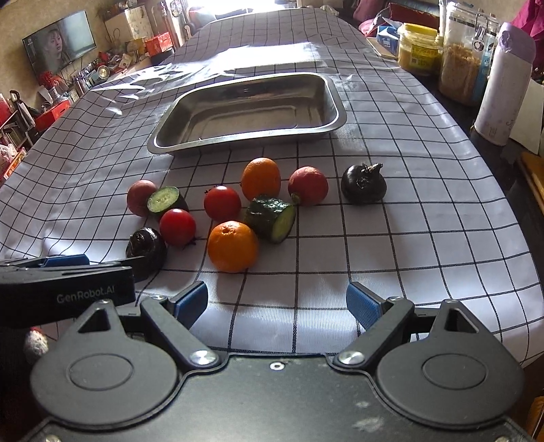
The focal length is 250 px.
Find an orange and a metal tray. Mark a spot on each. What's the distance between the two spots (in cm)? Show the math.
Orange: pixel (233, 244), depth ≈ 18.3 cm
Metal tray: pixel (297, 103), depth ≈ 35.6 cm
Difference across the image ≈ 20.7 cm
Depth difference = 35.6 - 18.3 = 17.3 cm
Straight-line distance = sqrt(difference across the image^2 + depth difference^2) = sqrt(20.7^2 + 17.3^2) = 27.0 cm
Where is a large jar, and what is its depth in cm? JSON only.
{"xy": [459, 77], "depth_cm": 30.6}
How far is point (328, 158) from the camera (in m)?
0.27
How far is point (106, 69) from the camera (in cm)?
243.4
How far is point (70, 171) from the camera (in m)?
0.35
